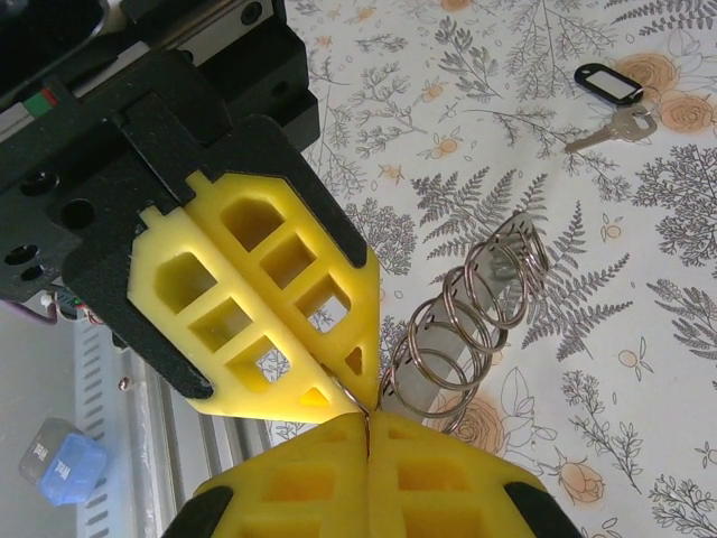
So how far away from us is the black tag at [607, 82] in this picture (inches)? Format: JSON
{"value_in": 11.3}
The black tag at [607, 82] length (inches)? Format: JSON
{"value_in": 1.9}
